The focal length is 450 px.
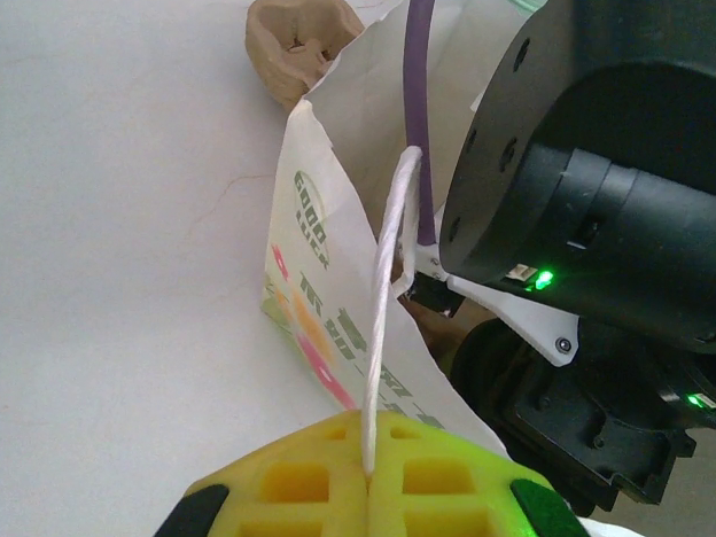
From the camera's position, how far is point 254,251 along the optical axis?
40.1cm

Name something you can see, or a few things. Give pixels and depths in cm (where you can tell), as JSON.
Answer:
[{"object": "white paper bag", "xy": [310, 267]}, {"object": "pale tabletop", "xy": [121, 222], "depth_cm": 38.1}]

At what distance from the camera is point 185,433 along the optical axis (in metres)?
0.34

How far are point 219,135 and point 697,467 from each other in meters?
0.56

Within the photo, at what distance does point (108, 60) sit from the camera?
0.44 metres

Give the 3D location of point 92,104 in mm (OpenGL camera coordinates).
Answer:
(-245, 151, -414)

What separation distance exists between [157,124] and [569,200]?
1.421 ft

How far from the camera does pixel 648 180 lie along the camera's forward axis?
7.0cm

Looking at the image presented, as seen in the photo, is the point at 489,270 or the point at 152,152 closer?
the point at 489,270

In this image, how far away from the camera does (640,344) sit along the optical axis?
0.469 feet

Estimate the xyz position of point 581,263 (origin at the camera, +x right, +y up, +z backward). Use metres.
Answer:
(0.040, 0.001, -0.080)

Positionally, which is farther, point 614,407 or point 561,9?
point 614,407

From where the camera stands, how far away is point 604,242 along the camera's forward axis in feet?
0.25

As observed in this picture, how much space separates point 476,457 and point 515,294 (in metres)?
0.04

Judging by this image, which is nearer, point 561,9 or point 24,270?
point 561,9

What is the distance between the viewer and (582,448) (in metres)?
0.17

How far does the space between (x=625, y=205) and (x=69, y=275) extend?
393 millimetres

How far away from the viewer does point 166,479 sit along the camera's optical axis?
322mm
